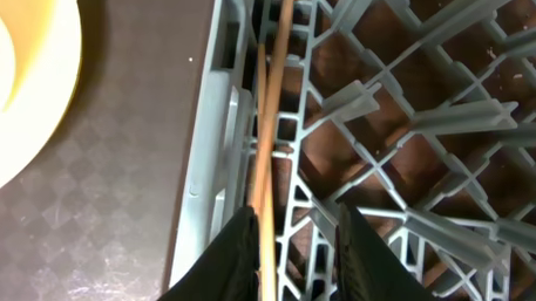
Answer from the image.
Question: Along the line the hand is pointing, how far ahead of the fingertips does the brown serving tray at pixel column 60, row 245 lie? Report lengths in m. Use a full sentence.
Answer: For the fingertips to be even with the brown serving tray, the arm must advance 0.085 meters.

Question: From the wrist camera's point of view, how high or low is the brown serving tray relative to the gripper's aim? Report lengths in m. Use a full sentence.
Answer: In the wrist camera image, the vertical offset of the brown serving tray from the gripper's pointing line is 0.091 meters down.

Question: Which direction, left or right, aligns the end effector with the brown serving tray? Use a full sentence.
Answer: Aligning the TCP with the brown serving tray requires a shift to the left.

